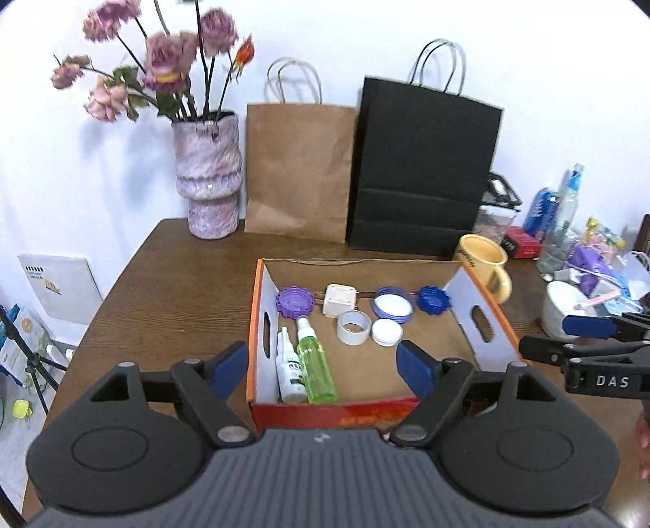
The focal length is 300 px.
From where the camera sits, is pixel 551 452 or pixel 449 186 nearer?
pixel 551 452

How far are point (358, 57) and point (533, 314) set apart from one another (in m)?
0.586

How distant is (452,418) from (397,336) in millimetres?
341

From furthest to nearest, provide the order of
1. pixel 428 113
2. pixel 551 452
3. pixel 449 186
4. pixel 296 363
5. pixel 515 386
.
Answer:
1. pixel 449 186
2. pixel 428 113
3. pixel 296 363
4. pixel 515 386
5. pixel 551 452

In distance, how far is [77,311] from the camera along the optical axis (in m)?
0.852

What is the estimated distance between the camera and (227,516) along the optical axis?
3.5 centimetres

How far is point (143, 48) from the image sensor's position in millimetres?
402

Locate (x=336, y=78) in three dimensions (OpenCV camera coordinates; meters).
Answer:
(0.025, -0.364, 0.490)

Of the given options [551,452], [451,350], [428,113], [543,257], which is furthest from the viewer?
[543,257]

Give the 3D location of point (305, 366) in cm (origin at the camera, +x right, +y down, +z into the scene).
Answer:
(-2.1, 10.9, 33.8)

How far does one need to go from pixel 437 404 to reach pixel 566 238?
773 mm

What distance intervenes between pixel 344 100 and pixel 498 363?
0.521 metres

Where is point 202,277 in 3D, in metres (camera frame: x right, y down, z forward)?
(-0.204, 0.011, 0.484)

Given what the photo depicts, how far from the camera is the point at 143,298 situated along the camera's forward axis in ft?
1.404

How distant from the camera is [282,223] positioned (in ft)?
1.942

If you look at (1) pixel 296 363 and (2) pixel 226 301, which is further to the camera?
(2) pixel 226 301

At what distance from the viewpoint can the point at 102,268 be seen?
0.753 metres

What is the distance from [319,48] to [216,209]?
0.367 metres

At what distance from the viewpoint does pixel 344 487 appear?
0.044 meters

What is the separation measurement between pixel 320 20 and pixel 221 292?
52.1cm

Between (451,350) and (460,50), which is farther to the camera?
(460,50)

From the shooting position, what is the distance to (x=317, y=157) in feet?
1.724

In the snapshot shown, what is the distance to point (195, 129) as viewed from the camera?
42.9 cm
